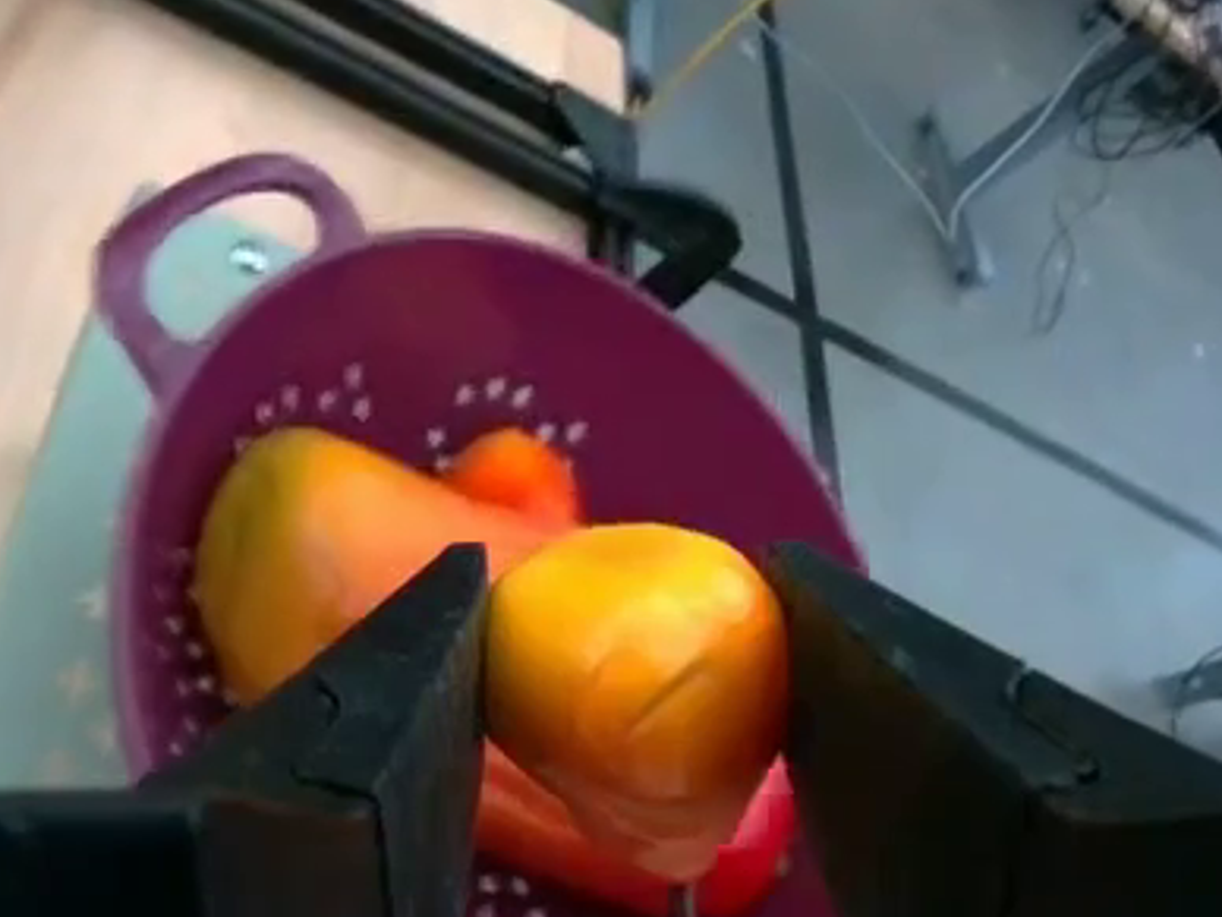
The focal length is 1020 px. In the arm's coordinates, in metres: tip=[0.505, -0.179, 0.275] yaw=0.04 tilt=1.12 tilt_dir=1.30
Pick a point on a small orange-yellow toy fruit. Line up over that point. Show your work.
Small orange-yellow toy fruit: pixel (637, 663)
Where the gripper would land: (621, 578)
Error right in the image ≈ -0.008 m
Error up in the image ≈ -0.016 m
Image right, in the arm's axes = (cos(yaw), sin(yaw)) = (cos(0.04), sin(0.04)) = (0.999, 0.040)
Image up, in the arm's axes = (-sin(yaw), cos(yaw)) = (-0.040, 0.999)
Move = error right × image right + error up × image up = -0.008 × (0.999, 0.040) + (-0.016) × (-0.040, 0.999) = (-0.007, -0.016) m
New position = tip + move = (0.505, -0.179) + (-0.007, -0.016) = (0.498, -0.195) m
Length of the move = √((-0.007)² + (-0.016)²) = 0.017 m
Lined up to begin with (within 0.02 m)? 0.017 < 0.02, so yes
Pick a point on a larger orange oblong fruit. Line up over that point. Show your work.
Larger orange oblong fruit: pixel (297, 562)
Where the gripper would land: (621, 578)
Error right in the image ≈ -0.014 m
Error up in the image ≈ 0.028 m
Image right, in the arm's axes = (cos(yaw), sin(yaw)) = (cos(0.04), sin(0.04)) = (0.999, 0.040)
Image up, in the arm's axes = (-sin(yaw), cos(yaw)) = (-0.040, 0.999)
Move = error right × image right + error up × image up = -0.014 × (0.999, 0.040) + 0.028 × (-0.040, 0.999) = (-0.015, 0.027) m
New position = tip + move = (0.505, -0.179) + (-0.015, 0.027) = (0.490, -0.152) m
Length of the move = √((-0.015)² + 0.027²) = 0.031 m
Lined up to begin with (within 0.02 m)? 0.031 ≥ 0.02, so no
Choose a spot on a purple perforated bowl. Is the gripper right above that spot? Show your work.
Purple perforated bowl: pixel (754, 518)
Where the gripper would land: (621, 578)
Error right in the image ≈ 0.084 m
Error up in the image ≈ 0.066 m
Image right, in the arm's axes = (cos(yaw), sin(yaw)) = (cos(0.04), sin(0.04)) = (0.999, 0.040)
Image up, in the arm's axes = (-sin(yaw), cos(yaw)) = (-0.040, 0.999)
Move = error right × image right + error up × image up = 0.084 × (0.999, 0.040) + 0.066 × (-0.040, 0.999) = (0.081, 0.069) m
New position = tip + move = (0.505, -0.179) + (0.081, 0.069) = (0.586, -0.110) m
Length of the move = √(0.081² + 0.069²) = 0.106 m
Lined up (within 0.02 m)? 0.106 ≥ 0.02, so no
